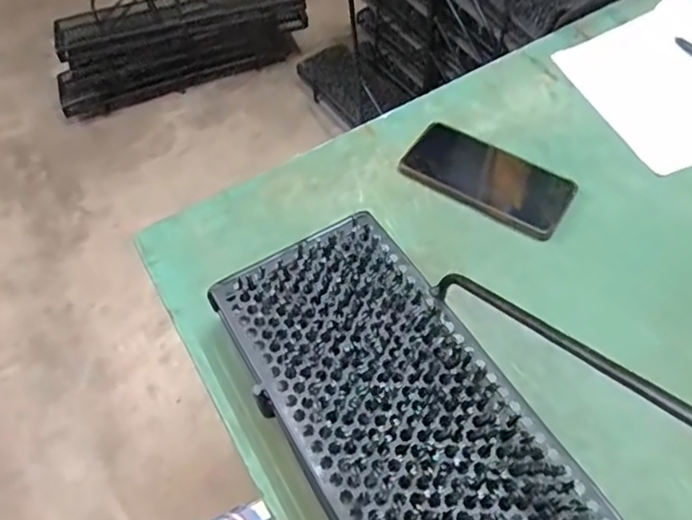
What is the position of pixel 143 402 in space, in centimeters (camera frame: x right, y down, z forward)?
(-39.2, 27.6, 108.0)

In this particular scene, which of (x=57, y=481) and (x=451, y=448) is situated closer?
(x=451, y=448)

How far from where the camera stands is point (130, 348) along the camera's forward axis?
1.145 m

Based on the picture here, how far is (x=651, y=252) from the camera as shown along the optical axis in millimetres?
518

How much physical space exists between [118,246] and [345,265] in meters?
1.011

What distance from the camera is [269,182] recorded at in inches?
21.92

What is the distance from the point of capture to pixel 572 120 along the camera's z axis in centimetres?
59.6

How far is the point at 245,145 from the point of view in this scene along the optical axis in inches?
55.44

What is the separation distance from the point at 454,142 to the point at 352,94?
0.900m

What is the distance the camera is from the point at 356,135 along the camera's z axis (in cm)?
59.1

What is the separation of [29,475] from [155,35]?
3.482 ft

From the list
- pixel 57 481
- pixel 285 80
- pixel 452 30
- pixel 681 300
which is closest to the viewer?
pixel 681 300

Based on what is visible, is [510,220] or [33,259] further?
[33,259]

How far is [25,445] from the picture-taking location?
106.3 cm

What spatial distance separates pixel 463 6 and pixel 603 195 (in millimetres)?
739

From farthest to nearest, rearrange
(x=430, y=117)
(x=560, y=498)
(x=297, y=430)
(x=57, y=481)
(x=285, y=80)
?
(x=285, y=80), (x=57, y=481), (x=430, y=117), (x=297, y=430), (x=560, y=498)

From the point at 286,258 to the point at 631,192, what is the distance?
0.349 meters

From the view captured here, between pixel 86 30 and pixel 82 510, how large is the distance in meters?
1.098

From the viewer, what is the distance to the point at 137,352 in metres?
1.140

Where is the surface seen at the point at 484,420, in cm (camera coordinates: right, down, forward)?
(8.9, 10.3, 35.7)

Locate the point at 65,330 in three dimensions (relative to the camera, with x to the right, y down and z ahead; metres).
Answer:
(-0.593, 0.149, 1.178)

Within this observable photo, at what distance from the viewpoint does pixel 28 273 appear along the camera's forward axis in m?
1.287

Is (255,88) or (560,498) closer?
(560,498)
